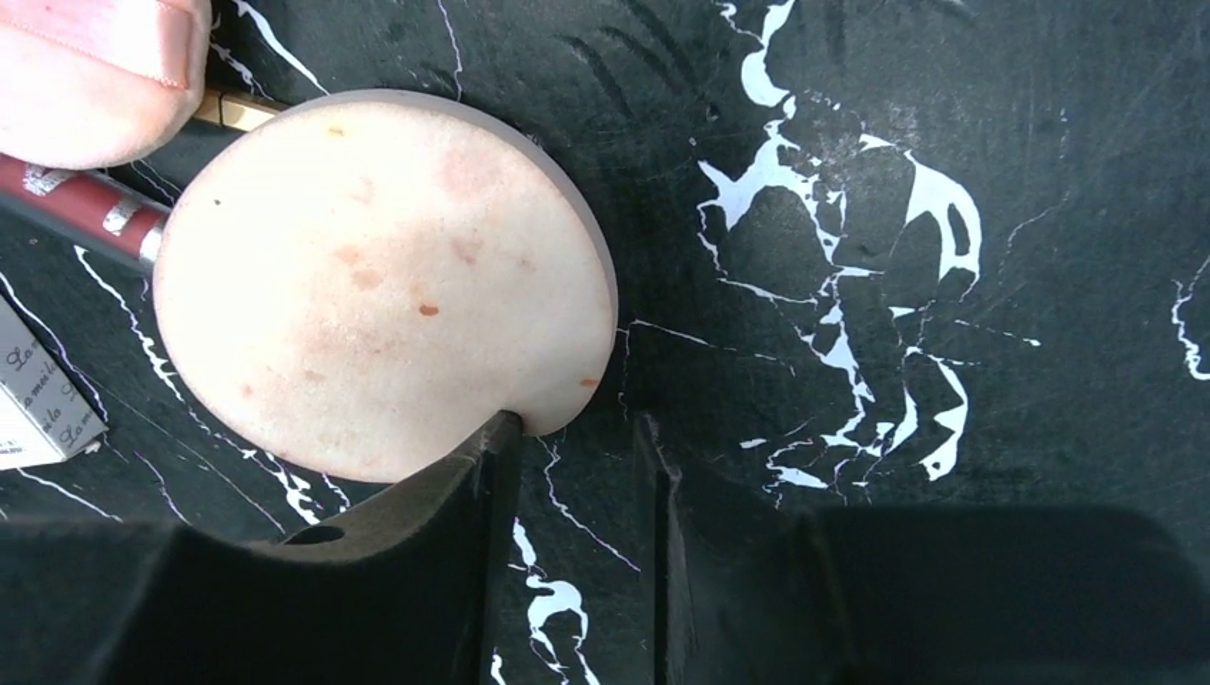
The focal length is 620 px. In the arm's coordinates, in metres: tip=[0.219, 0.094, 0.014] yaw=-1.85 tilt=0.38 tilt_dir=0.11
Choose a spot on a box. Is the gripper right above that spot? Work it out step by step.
Box: pixel (52, 427)
Spot straight below the gripper: (576, 410)
Offset right in the image ≈ -0.139 m
Offset up in the image ≈ -0.009 m
Image right, in the arm's axes = (cos(yaw), sin(yaw)) = (cos(-1.85), sin(-1.85)) = (-0.276, -0.961)
Image up, in the arm's axes = (-sin(yaw), cos(yaw)) = (0.961, -0.276)
Move = offset right · image right + offset up · image up = -0.139 · (-0.276, -0.961) + (-0.009) · (0.961, -0.276) = (0.030, 0.136) m
Target = tip + move = (0.219, 0.094) + (0.030, 0.136) = (0.249, 0.230) m
Distance to move = √(0.030² + 0.136²) = 0.139 m
Lined up (within 0.02 m)? 0.139 ≥ 0.02, so no
